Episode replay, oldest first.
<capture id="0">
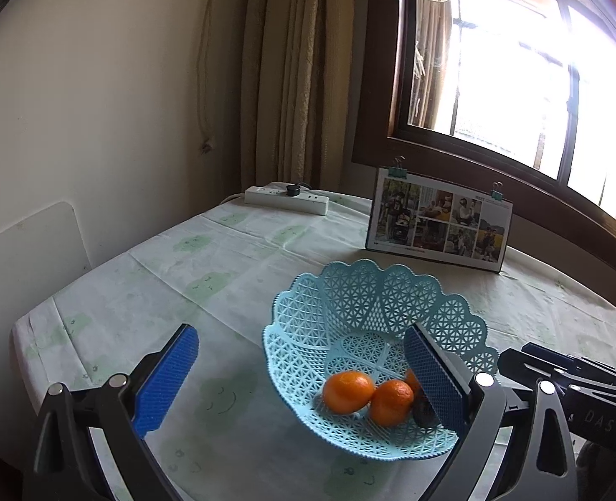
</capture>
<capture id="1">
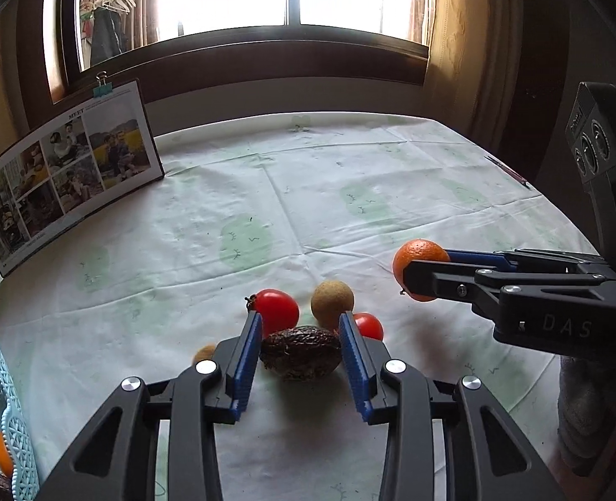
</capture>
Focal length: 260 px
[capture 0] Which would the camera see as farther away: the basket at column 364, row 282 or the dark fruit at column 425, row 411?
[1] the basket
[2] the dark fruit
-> 1
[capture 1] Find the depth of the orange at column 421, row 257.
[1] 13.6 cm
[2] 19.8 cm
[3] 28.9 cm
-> 1
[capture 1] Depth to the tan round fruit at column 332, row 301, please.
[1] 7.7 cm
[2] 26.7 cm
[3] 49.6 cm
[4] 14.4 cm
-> 4
